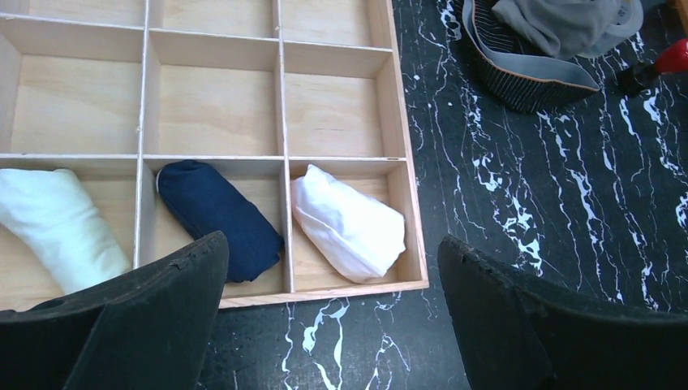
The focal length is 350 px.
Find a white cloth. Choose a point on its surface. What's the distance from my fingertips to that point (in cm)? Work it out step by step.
Where the fingertips would meet: at (332, 240), depth ≈ 14.9 cm
White cloth: at (352, 227), depth ≈ 28.9 cm
Forward = object depth - fingertip depth = 28.9 - 14.9 = 14.0 cm
Right of the fingertips ≈ 1.5 cm
Down from the fingertips ≈ 0.6 cm
Total distance = sqrt(forward^2 + right^2 + down^2) = sqrt(14.0^2 + 1.5^2 + 0.6^2) = 14.1 cm
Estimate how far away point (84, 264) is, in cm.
23.8
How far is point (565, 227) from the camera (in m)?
0.402
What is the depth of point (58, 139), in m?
0.288
